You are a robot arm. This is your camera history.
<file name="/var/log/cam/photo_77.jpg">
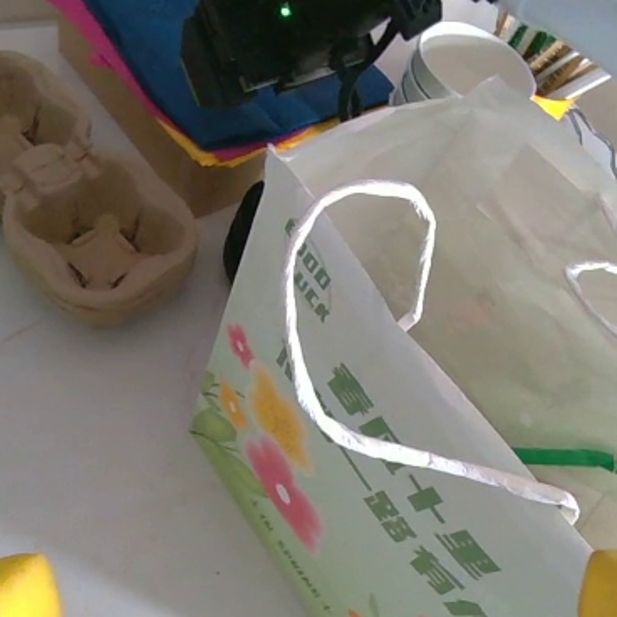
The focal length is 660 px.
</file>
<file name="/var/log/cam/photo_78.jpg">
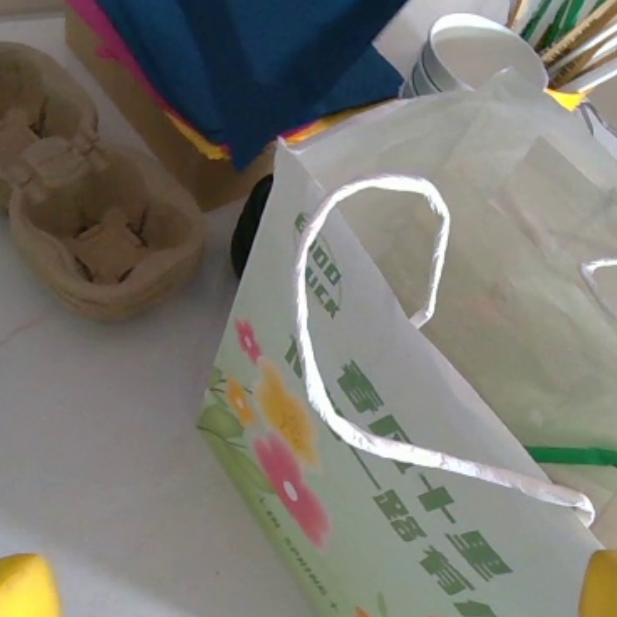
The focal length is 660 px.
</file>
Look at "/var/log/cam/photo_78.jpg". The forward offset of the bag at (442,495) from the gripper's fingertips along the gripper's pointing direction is 10.4cm.
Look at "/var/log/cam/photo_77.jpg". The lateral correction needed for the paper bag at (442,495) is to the right.
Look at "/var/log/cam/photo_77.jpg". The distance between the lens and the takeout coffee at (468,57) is 45.3cm.
